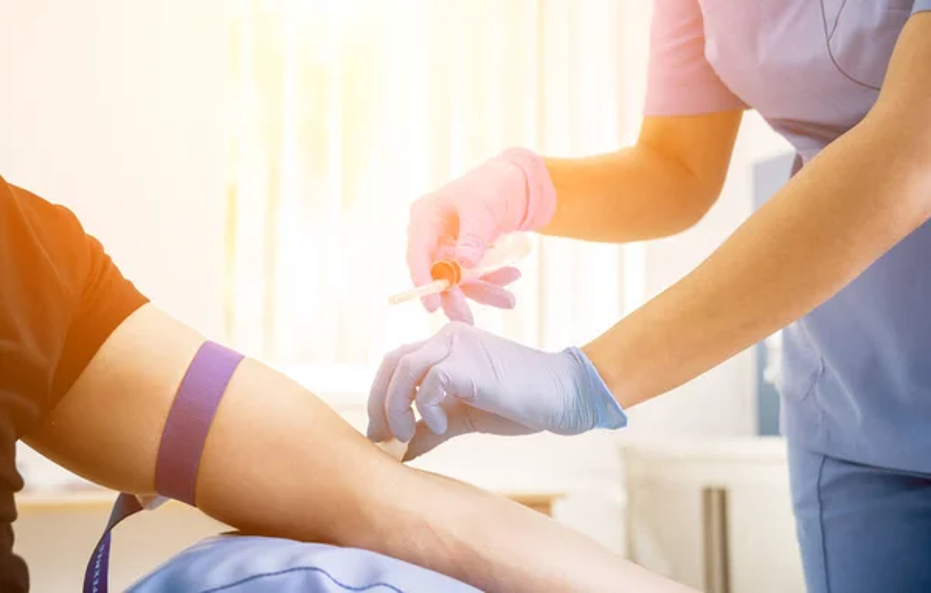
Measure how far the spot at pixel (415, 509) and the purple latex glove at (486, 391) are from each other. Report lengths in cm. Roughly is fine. Somewhere around 9 cm.
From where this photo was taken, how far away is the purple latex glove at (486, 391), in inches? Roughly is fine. 34 in, roughly.
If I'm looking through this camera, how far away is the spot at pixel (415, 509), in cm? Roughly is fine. The spot at pixel (415, 509) sits about 85 cm away.
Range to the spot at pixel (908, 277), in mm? That's 941 mm.
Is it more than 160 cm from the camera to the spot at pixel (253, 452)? no
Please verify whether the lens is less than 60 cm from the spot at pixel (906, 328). no
